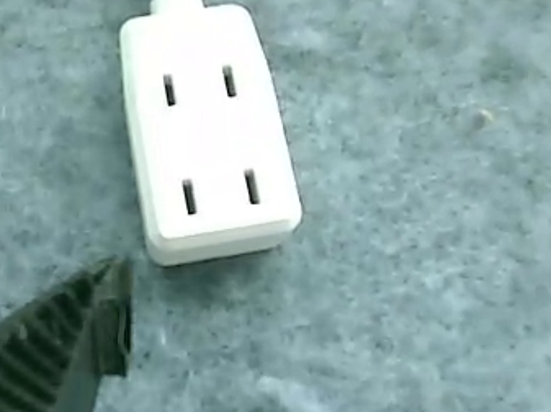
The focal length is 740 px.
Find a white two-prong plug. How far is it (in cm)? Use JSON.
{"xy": [206, 134], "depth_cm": 14.2}
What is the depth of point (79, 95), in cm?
16.5
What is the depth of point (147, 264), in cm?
15.3
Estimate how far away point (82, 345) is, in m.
0.106
